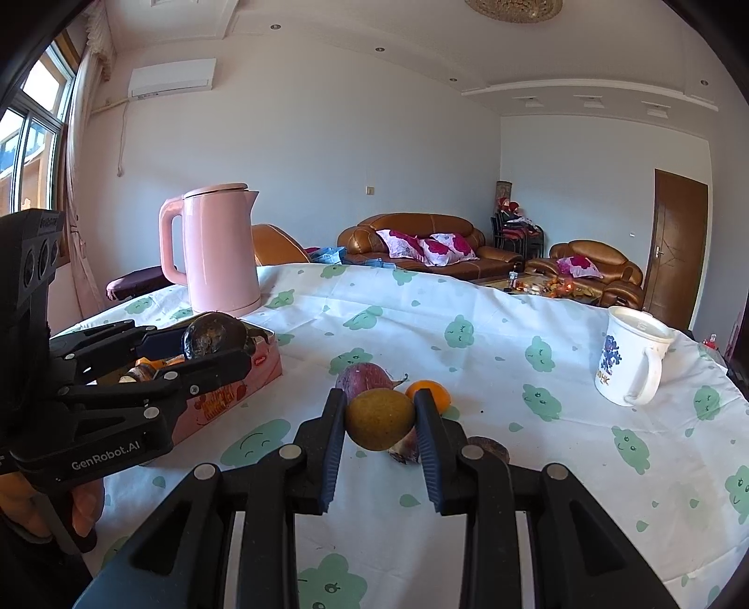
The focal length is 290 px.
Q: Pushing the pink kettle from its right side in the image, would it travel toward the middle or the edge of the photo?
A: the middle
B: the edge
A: B
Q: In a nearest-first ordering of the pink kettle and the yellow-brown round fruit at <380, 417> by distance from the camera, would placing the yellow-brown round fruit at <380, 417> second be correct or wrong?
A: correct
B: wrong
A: B
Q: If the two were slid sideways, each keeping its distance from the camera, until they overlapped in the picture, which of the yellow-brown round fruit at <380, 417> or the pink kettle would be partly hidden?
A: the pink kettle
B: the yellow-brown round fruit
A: A
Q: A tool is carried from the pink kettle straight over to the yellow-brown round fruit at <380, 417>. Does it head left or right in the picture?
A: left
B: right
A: B
